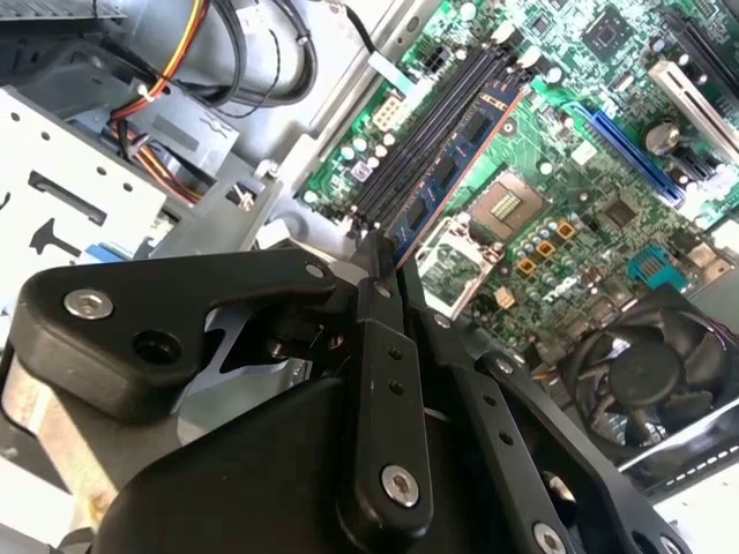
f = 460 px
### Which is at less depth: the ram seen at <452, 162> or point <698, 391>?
ram seen at <452, 162>

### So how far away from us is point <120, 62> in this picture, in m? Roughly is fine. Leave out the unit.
0.24

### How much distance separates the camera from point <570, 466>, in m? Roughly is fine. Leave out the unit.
0.09

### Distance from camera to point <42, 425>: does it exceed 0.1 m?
no

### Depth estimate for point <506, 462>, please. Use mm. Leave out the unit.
75

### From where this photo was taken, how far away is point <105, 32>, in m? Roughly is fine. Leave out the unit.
0.25

